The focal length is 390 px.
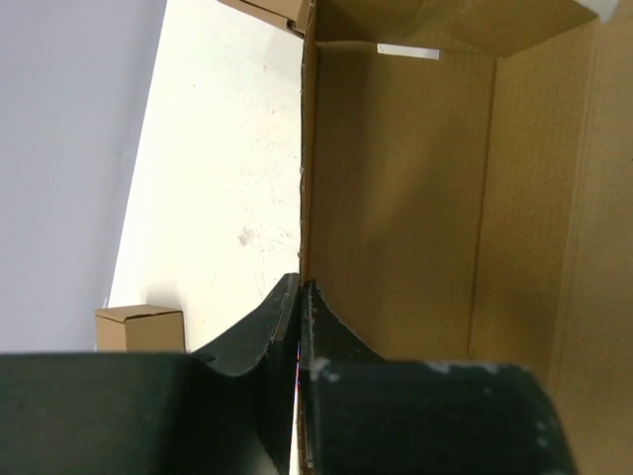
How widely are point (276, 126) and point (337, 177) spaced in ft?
0.471

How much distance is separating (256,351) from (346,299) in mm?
117

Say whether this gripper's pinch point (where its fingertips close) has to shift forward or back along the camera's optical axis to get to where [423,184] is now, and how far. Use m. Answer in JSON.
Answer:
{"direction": "forward", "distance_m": 0.038}

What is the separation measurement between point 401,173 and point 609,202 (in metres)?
0.083

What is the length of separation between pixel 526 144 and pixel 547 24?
4.6cm

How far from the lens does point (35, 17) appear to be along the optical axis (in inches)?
15.60

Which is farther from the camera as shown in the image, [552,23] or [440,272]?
[440,272]

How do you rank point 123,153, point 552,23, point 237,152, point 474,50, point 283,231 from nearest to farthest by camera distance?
1. point 552,23
2. point 474,50
3. point 283,231
4. point 237,152
5. point 123,153

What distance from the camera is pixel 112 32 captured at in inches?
17.54

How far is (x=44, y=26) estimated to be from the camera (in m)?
0.405

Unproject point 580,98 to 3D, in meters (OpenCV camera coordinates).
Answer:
(0.102, -0.055, 0.147)

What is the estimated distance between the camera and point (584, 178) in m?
0.147

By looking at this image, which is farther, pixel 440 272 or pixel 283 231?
pixel 283 231

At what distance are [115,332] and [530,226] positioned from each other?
0.395 m

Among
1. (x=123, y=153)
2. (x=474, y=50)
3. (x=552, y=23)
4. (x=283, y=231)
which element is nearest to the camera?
(x=552, y=23)

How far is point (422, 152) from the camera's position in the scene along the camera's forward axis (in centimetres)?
18.6

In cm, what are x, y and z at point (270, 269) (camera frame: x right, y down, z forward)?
(-3.6, 2.3, 31.8)

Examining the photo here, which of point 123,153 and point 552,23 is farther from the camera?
point 123,153

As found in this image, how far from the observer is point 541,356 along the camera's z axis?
0.531 ft

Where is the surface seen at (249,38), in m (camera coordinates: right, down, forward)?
(-0.055, -0.174, 0.331)

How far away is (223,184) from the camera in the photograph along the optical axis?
0.365 meters

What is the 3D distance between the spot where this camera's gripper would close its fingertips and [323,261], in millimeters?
41

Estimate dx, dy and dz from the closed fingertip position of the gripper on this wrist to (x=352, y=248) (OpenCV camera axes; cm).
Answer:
(2.4, -1.4, 4.1)

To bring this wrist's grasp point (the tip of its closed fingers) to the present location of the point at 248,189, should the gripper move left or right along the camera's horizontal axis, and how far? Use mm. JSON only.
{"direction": "left", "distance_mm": 52}

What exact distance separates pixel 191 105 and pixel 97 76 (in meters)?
0.153

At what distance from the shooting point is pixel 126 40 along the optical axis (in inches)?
18.06

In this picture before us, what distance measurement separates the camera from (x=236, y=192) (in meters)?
0.349
